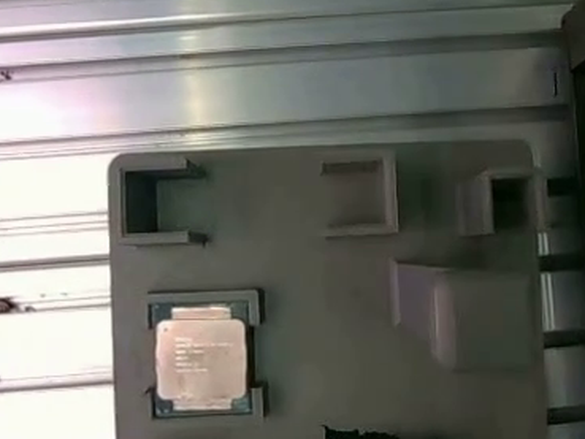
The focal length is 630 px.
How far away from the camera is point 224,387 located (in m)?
0.30

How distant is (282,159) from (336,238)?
4.9 cm

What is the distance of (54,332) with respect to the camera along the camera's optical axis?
32.6 centimetres

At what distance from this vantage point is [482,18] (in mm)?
328

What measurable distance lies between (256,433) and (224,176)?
0.13 m

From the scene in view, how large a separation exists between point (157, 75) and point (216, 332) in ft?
0.45

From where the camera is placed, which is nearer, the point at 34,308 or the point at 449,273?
the point at 449,273

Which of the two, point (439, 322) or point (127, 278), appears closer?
point (439, 322)

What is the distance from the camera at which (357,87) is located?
0.33 m

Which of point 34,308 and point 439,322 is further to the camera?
point 34,308

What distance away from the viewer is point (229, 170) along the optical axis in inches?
12.64

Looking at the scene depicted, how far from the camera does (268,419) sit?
316 millimetres

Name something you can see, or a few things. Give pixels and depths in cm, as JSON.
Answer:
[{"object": "cpu", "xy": [198, 357], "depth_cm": 30.3}]

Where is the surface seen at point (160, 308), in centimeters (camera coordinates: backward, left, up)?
(-30.7, 6.3, -4.3)

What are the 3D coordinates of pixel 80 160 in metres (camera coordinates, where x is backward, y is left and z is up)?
(-0.329, 0.109, 0.030)

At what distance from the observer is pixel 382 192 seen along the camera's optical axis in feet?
0.95

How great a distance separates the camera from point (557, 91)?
325 mm

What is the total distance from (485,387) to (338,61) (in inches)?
7.27
